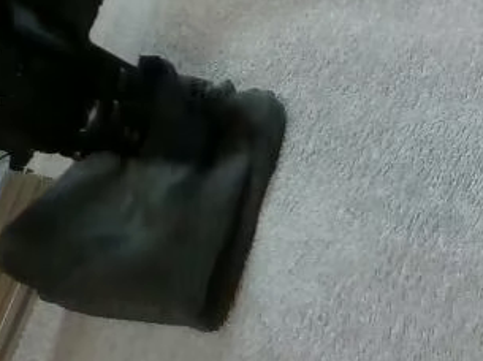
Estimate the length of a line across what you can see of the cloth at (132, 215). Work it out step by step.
Real span ≈ 14.8 cm
Opposite edges: (101, 316), (176, 75)
Span in the image = √((176 − 101)² + (316 − 75)²) = 252 px
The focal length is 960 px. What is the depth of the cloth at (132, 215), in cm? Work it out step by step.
Depth = focal length × real span ÷ span in the image = 960 × 14.8 ÷ 252 = 56.4 cm
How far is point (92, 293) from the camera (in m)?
0.563
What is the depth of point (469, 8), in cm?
52.4
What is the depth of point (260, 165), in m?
0.560
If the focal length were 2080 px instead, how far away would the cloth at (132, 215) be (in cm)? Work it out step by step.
Depth = focal length × real span ÷ span in the image = 2080 × 14.8 ÷ 252 = 122.2 cm
